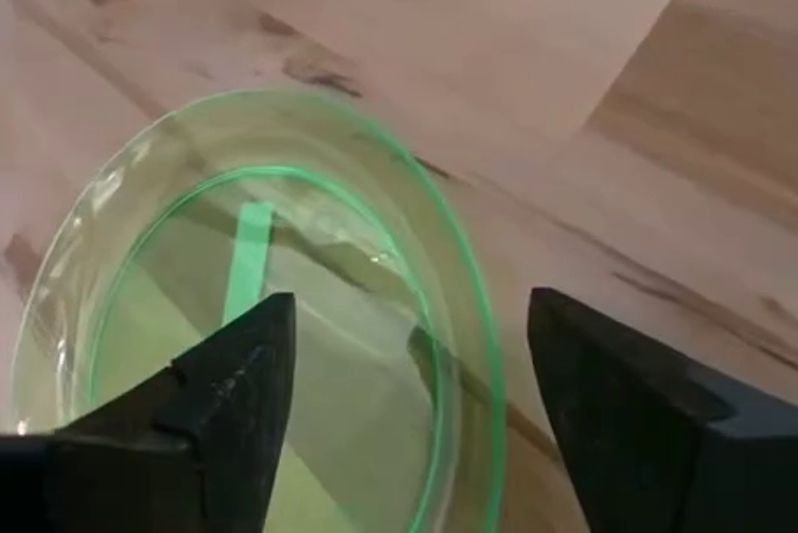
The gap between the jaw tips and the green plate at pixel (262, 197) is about 7.1 centimetres.
